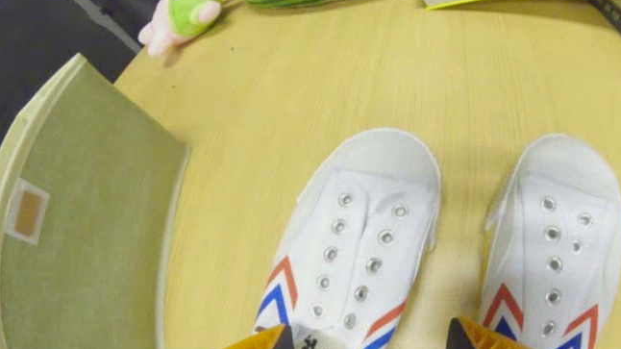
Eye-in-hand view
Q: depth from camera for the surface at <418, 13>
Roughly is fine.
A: 30cm
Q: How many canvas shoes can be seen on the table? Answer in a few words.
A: Two shoes
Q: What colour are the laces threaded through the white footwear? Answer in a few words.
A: There are no laces; the eyelets are empty.
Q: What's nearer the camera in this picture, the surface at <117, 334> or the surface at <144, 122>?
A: the surface at <117, 334>
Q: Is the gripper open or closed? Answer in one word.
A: Open
